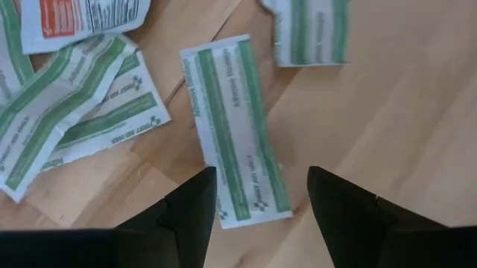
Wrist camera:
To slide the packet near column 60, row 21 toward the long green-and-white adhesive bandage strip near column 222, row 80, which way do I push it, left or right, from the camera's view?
Right
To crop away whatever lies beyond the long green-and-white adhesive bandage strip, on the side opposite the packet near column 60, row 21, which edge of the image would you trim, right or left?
Right
